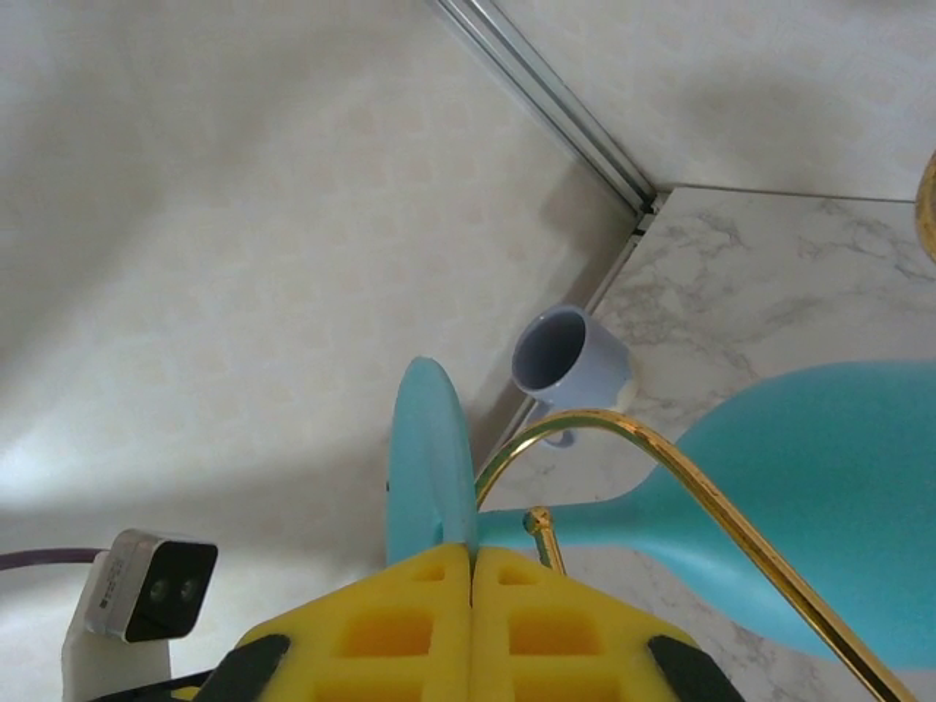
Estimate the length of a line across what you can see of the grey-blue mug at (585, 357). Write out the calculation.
Real span ≈ 10.8 cm
Edge pixels: (512, 367), (630, 352)
Span in the image = √((630 − 512)² + (367 − 352)²) = 119 px
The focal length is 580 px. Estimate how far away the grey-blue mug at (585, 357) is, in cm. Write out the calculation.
Distance from the camera = focal length × real span ÷ span in the image = 580 × 10.8 ÷ 119 = 52.6 cm
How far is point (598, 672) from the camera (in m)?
0.059
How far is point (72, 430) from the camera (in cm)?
50.1
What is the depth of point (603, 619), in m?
0.068
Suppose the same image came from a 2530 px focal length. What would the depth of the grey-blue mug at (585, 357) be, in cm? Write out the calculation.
Distance from the camera = focal length × real span ÷ span in the image = 2530 × 10.8 ÷ 119 = 229.6 cm
